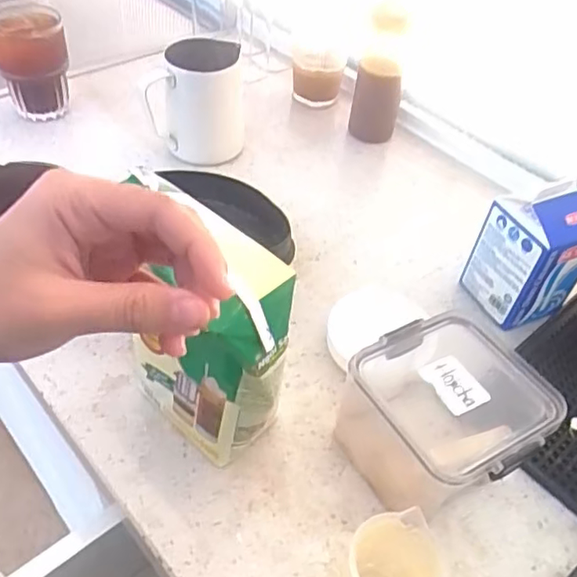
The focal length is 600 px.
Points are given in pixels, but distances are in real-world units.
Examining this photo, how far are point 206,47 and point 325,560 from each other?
544 mm

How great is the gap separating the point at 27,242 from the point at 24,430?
1.15m

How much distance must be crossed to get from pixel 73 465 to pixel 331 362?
3.002ft

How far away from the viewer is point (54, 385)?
474mm

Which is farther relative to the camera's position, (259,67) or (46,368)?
(259,67)

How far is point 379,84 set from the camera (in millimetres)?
710

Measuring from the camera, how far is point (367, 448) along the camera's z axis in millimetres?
455

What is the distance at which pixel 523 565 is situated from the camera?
1.345 ft

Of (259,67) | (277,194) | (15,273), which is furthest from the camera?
(259,67)

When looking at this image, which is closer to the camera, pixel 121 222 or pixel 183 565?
pixel 121 222

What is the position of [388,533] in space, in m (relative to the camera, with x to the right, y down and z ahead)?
(0.059, 0.144, 0.353)

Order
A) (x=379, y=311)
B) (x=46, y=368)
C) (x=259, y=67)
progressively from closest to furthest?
(x=46, y=368), (x=379, y=311), (x=259, y=67)

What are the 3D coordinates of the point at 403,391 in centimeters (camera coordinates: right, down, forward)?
(9.5, 8.5, 49.4)

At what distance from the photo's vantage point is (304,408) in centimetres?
47.9

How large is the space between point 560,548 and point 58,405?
15.08 inches

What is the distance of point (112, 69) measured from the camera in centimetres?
82.9

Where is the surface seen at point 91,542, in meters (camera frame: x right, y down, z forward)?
(-0.161, 0.207, 0.487)

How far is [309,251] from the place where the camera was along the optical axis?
1.975 feet

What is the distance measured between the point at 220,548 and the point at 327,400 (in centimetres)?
14.2

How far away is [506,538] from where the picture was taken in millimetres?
422

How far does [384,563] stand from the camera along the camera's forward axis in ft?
1.19

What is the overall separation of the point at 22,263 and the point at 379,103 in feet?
1.98

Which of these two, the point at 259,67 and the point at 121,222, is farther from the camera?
the point at 259,67
